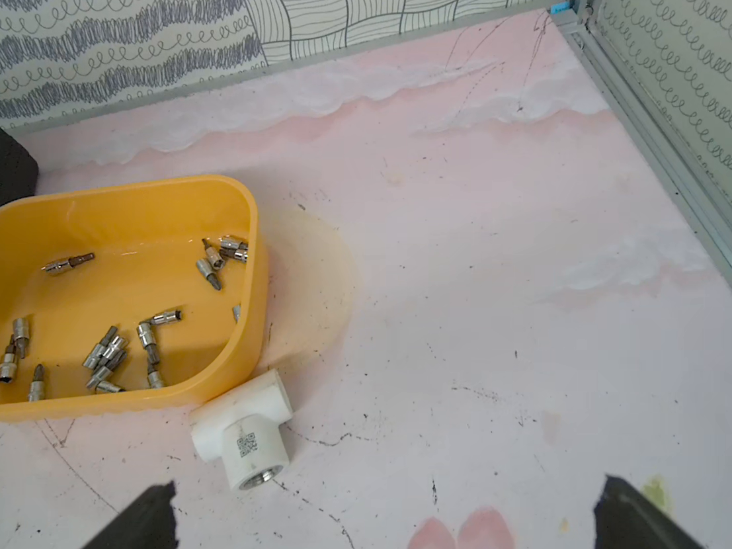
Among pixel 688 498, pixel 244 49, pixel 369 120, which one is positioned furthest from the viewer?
pixel 244 49

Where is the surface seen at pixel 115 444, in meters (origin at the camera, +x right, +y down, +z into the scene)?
(-0.181, 0.113, 0.334)

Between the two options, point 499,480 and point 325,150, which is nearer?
point 499,480

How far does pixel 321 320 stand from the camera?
0.35m

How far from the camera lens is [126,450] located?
33.0 cm

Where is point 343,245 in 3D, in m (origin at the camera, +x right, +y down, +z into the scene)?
(-0.019, -0.024, 0.384)

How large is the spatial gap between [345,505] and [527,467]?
119 millimetres

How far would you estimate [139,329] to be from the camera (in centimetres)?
36.1

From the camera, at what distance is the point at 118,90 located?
0.53m

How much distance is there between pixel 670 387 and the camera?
295 millimetres

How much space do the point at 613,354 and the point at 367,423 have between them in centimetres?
17.9

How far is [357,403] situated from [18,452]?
0.829 feet

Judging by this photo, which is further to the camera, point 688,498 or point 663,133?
point 663,133

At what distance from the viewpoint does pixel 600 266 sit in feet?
1.12

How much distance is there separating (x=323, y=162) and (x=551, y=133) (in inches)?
8.61

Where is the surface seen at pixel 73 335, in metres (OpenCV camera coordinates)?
(-0.241, 0.046, 0.377)

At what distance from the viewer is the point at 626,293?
1.079ft

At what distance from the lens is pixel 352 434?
0.31m

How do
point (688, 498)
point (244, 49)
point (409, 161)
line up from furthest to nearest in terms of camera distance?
point (244, 49) > point (409, 161) > point (688, 498)

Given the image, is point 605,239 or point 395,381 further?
point 605,239

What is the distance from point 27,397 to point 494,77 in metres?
0.49

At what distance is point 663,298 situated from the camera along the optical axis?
32.3 cm

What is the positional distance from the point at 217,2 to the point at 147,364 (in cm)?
35.4
